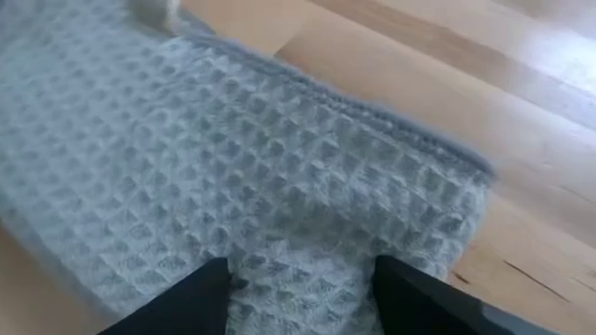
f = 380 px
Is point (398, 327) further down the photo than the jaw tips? yes
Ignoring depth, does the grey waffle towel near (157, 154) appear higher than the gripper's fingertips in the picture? yes
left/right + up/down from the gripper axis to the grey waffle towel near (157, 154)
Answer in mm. left by 50; up by 27
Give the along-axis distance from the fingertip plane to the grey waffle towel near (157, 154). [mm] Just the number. 34
